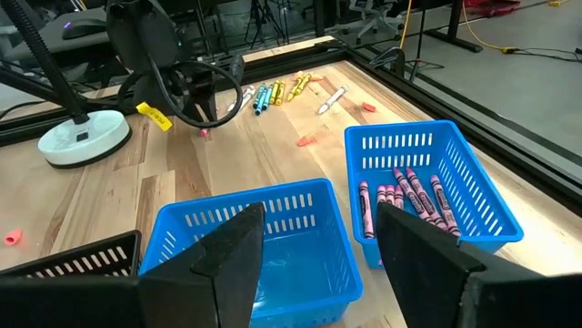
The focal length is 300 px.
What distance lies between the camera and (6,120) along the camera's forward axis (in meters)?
0.547

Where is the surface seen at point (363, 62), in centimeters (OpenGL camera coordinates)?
(13.0, 19.7, -57.4)

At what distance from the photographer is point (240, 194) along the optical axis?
10.27 inches

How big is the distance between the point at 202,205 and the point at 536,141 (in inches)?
75.89

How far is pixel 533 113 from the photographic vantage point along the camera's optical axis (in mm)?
1802

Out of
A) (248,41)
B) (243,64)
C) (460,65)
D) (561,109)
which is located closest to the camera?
(243,64)

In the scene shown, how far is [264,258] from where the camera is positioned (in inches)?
10.69

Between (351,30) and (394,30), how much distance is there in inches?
18.06

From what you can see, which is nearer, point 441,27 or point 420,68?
point 420,68

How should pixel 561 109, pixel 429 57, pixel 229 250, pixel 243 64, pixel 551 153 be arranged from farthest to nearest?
1. pixel 429 57
2. pixel 561 109
3. pixel 551 153
4. pixel 243 64
5. pixel 229 250

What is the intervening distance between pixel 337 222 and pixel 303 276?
0.065m

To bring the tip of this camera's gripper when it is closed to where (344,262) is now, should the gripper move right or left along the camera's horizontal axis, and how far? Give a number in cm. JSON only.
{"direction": "right", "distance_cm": 2.3}

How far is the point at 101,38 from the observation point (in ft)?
2.678

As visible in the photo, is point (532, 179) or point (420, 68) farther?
point (420, 68)

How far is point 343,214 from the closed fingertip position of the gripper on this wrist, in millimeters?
201

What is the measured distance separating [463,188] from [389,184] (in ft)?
0.240

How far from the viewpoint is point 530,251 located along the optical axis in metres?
0.246

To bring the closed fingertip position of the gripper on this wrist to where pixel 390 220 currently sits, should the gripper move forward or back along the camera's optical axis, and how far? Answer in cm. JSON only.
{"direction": "back", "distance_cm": 1.7}

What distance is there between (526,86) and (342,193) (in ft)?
7.872

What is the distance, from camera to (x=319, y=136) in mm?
417

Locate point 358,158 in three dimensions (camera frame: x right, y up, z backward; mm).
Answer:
(70, 5, -335)

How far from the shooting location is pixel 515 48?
8.226 feet

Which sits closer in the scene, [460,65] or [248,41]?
[460,65]

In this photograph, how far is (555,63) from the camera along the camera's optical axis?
2251 mm

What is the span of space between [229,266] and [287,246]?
0.222 m

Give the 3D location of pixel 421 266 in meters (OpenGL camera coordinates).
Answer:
(0.032, -0.026, -0.074)

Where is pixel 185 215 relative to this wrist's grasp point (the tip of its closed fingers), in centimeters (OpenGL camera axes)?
(-11.0, -2.8, -15.4)
